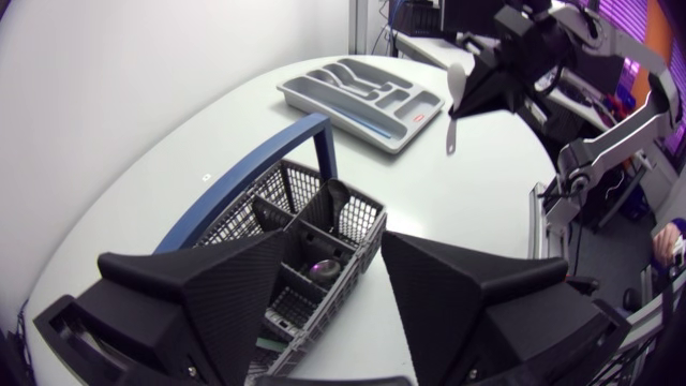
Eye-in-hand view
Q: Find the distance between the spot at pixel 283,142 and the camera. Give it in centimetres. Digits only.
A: 17.4
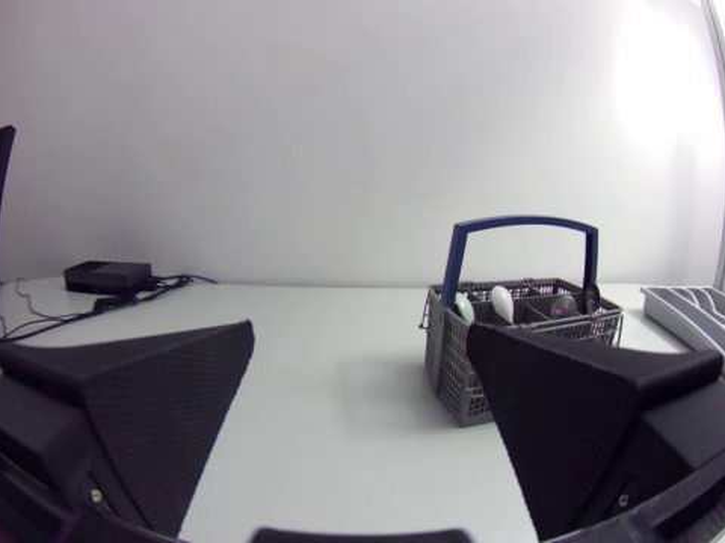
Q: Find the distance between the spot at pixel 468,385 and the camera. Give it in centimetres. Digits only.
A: 31.2
